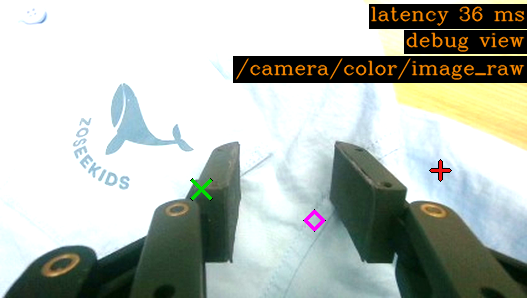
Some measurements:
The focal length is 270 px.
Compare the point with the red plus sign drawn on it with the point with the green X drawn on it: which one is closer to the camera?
point with the green X drawn on it
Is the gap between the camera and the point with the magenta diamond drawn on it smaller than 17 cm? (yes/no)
Yes.
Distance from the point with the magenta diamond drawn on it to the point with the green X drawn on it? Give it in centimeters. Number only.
4.3
